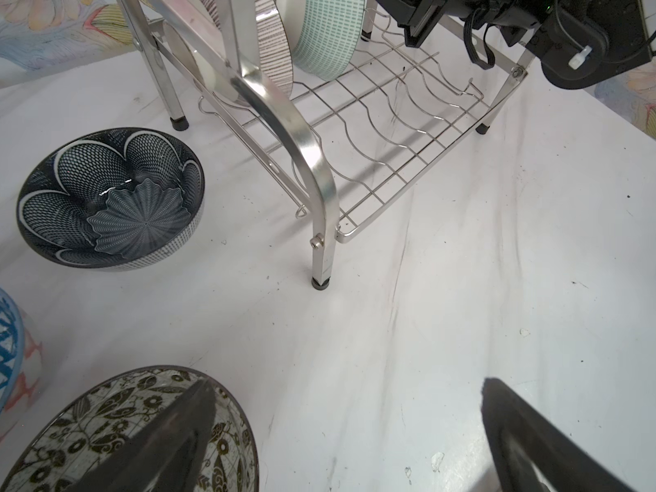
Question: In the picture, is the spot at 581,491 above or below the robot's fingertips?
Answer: Below

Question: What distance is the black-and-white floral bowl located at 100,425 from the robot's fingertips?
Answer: Roughly 16.9 cm

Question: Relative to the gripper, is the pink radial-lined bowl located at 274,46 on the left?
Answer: Yes

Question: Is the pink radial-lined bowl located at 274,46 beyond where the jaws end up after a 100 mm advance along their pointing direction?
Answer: Yes

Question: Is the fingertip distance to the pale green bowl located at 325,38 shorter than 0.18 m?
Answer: No

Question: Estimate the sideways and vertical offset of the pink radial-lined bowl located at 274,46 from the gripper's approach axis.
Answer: Left by 5.1 cm; up by 11.4 cm

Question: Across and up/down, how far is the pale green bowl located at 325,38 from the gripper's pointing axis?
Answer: Left by 1.5 cm; up by 12.2 cm

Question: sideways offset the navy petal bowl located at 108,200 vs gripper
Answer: Left by 20.3 cm

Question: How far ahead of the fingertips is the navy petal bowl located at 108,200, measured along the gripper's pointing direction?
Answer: Roughly 16.6 cm

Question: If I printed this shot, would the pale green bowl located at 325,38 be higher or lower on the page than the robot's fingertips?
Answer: Higher

